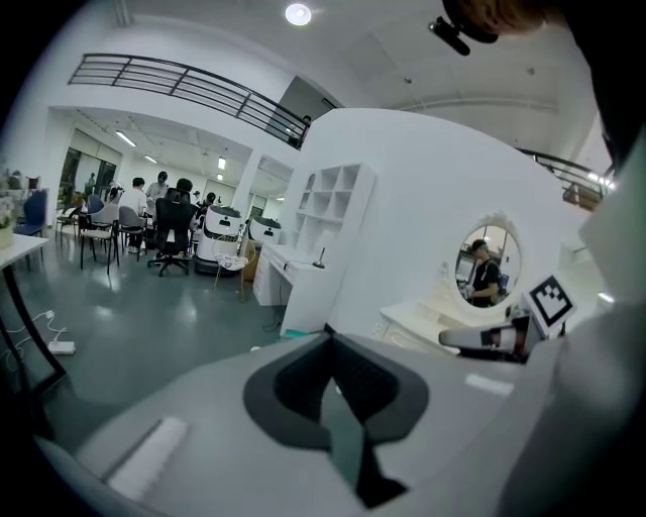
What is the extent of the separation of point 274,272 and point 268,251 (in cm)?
23.8

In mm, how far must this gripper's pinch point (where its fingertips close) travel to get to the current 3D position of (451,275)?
1123

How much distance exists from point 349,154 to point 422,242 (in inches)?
59.03

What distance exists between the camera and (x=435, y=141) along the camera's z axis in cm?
100.5

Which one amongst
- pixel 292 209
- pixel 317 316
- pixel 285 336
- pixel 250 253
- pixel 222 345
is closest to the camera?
pixel 222 345

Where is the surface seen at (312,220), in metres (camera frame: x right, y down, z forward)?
(-0.193, -0.480, 1.857)

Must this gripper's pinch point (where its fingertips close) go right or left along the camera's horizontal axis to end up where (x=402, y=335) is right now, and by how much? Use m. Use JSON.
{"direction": "right", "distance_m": 0.373}

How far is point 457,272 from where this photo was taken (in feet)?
2.807

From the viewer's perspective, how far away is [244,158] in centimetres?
279.0

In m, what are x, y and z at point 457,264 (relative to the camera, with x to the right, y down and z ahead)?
(0.892, 0.034, 0.862)

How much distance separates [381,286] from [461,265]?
0.650m

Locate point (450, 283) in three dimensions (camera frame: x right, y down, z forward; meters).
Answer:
(0.828, 0.163, 0.859)

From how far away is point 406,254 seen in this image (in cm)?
114.6

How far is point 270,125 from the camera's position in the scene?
7.963ft

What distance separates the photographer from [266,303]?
5.750ft

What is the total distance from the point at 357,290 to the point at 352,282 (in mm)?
100

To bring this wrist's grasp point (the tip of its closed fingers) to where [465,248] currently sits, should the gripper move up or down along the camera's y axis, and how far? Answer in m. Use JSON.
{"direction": "up", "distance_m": 0.123}

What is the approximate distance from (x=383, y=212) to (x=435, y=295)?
847 millimetres

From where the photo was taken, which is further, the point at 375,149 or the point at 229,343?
the point at 375,149

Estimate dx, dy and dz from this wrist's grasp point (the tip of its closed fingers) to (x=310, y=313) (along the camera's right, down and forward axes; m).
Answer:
(-0.181, 0.485, 1.338)

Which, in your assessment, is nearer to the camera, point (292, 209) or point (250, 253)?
point (250, 253)

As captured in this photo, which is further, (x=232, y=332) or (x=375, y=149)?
(x=375, y=149)

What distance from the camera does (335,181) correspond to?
176.5cm

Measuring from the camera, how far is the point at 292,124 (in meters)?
2.704

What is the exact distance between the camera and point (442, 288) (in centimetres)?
89.4

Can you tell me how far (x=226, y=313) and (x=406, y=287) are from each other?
1695 millimetres

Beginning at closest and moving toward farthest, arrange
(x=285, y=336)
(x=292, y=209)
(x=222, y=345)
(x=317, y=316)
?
(x=222, y=345)
(x=285, y=336)
(x=317, y=316)
(x=292, y=209)
